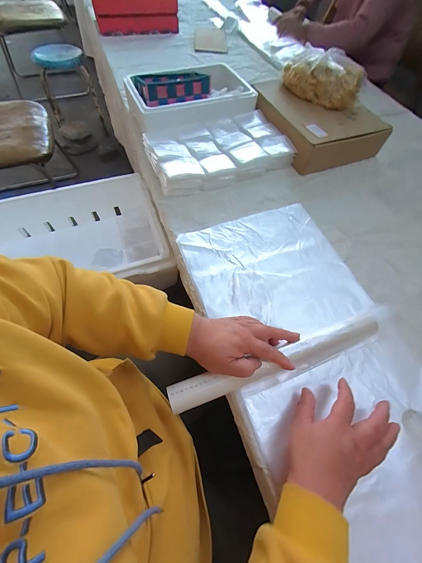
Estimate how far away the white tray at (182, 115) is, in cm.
67.5
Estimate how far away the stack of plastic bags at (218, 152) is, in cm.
63.1
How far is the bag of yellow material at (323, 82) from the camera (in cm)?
64.9
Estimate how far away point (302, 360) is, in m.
0.37
